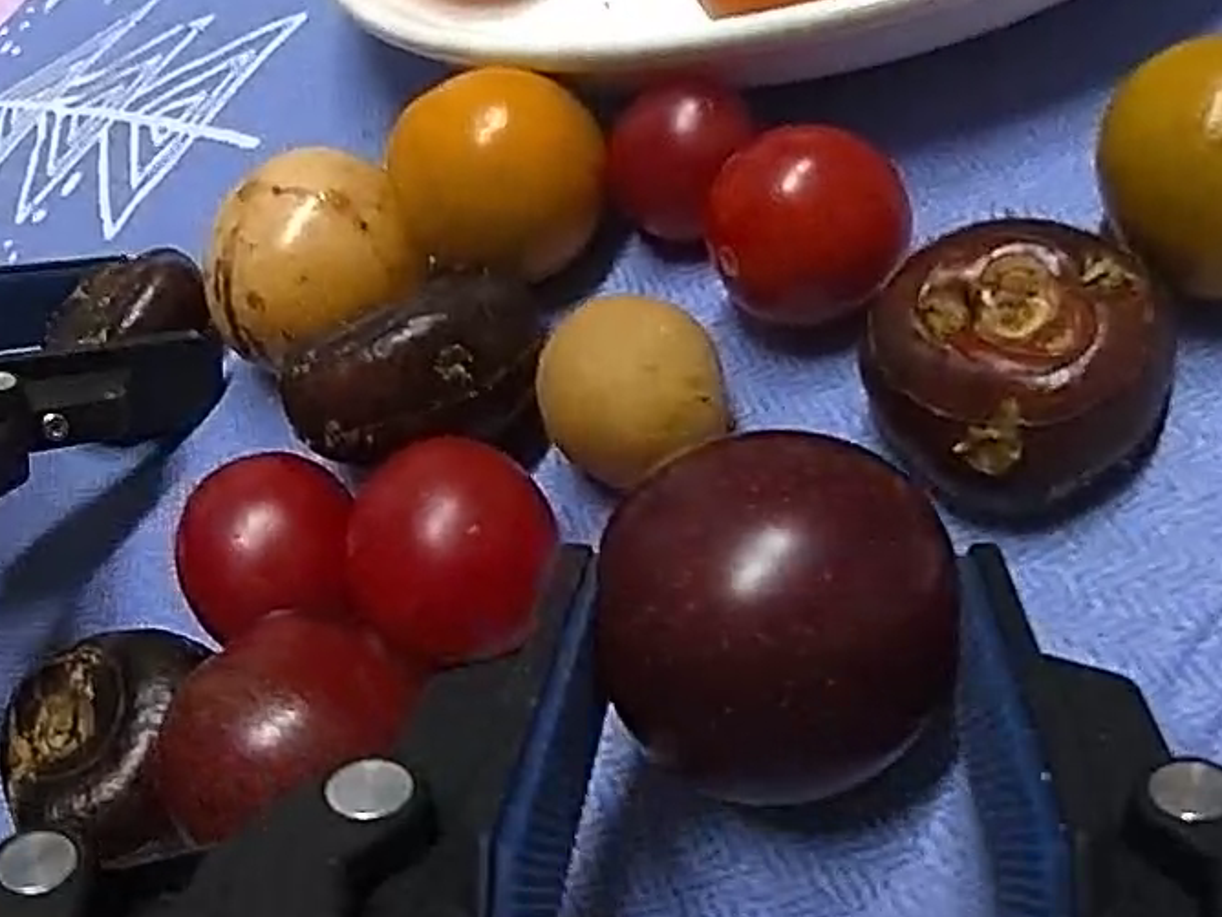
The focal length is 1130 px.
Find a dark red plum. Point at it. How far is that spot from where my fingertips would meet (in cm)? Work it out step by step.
Where the fingertips would meet: at (784, 610), depth ≈ 12.9 cm
Dark red plum: at (774, 615), depth ≈ 10.3 cm
Forward = object depth − fingertip depth = 10.3 − 12.9 = -2.6 cm
Right of the fingertips ≈ -0.1 cm
Down from the fingertips ≈ -0.7 cm
Straight-line distance = √(forward² + right² + down²) = √((-2.6)² + (-0.1)² + (-0.7)²) = 2.7 cm
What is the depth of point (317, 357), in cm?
15.8
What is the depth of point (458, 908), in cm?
6.7
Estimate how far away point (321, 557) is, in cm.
14.8
